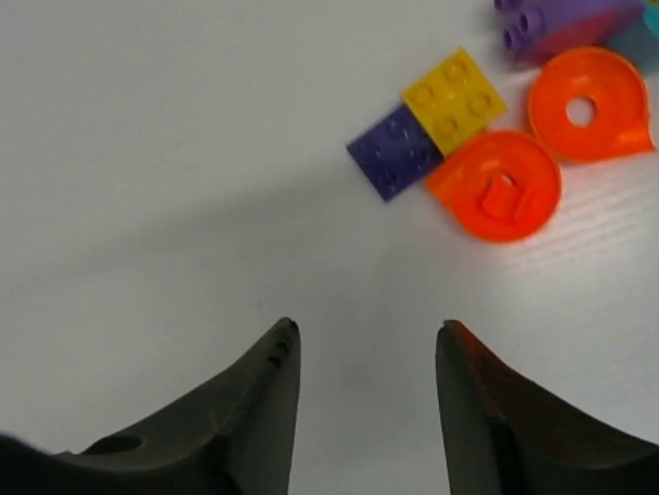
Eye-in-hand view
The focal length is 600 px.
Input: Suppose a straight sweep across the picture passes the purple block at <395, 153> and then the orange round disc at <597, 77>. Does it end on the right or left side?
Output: right
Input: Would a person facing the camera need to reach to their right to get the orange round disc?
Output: no
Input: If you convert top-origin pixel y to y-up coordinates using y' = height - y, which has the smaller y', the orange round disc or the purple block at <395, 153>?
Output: the purple block
